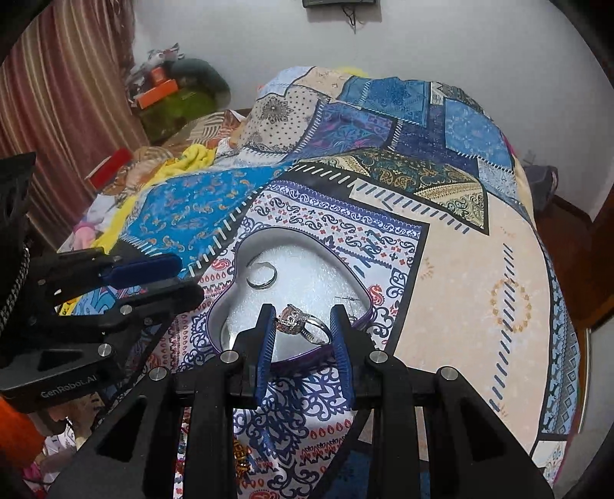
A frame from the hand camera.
Please tell me whether the spot at pixel (159,116) or the spot at pixel (390,400) is farther from the camera.
spot at pixel (159,116)
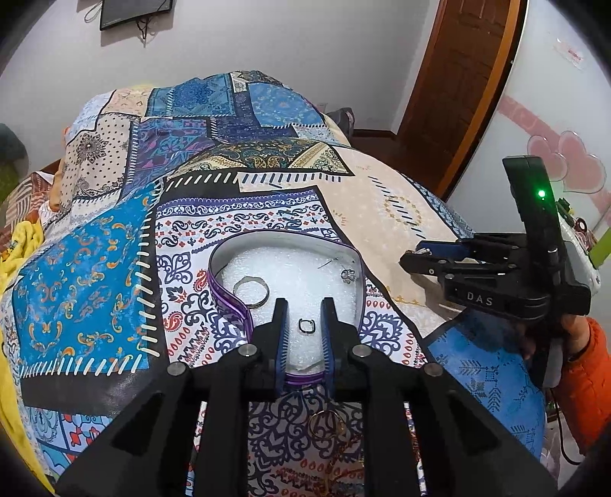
Please tell me whether the spot at pixel (317,124) or the spot at pixel (365,335) is farther from the camera.
spot at pixel (317,124)
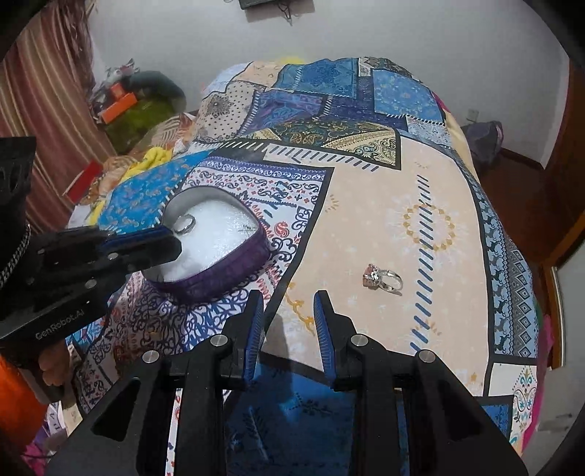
Please tell me whether the spot at pixel (399,277) or the spot at pixel (221,87) is farther from the camera.
spot at pixel (221,87)
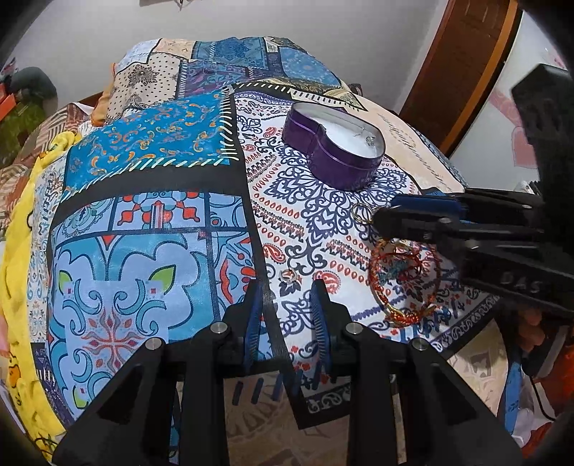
Please tell me whether the spot at pixel (400,65) or the spot at pixel (330,415) is farther from the camera.
spot at pixel (400,65)
